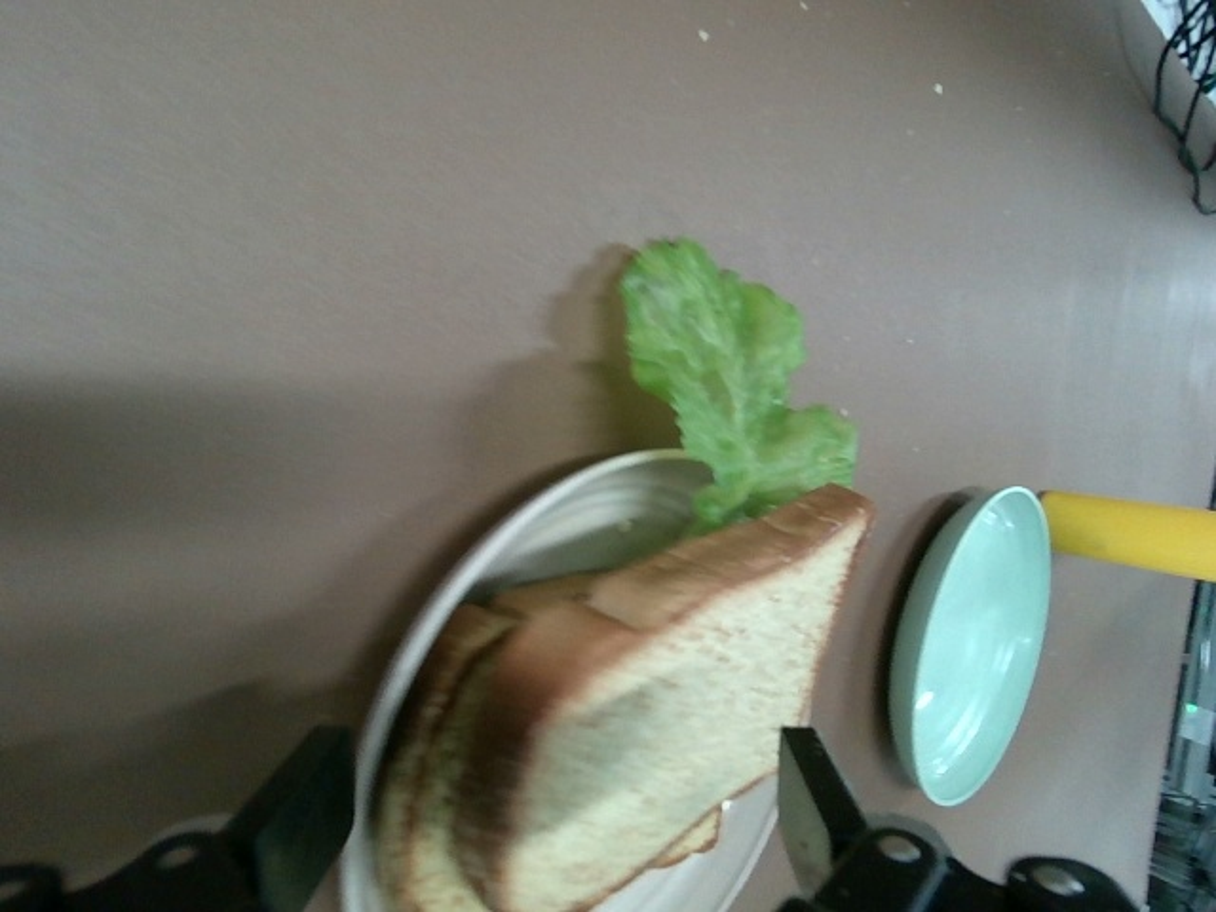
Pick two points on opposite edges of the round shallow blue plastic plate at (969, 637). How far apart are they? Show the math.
True size ≈ 19.2 cm
Opposite edges: (929, 797), (1006, 490)
Size in the image = √((1006 − 929)² + (797 − 490)²) = 317 px
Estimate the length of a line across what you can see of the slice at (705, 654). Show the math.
True size ≈ 14.8 cm
Opposite edges: (456, 844), (863, 535)
Size in the image = √((863 − 456)² + (844 − 535)²) = 511 px
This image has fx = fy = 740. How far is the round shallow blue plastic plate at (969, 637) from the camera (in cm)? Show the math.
Distance from the camera = focal length × true size / size in the image = 740 × 19.2 / 317 = 44.8 cm
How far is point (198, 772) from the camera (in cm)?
17.3
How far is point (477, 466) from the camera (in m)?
0.215
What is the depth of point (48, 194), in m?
0.140
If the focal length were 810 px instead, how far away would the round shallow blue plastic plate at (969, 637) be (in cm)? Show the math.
Distance from the camera = focal length × true size / size in the image = 810 × 19.2 / 317 = 49.1 cm
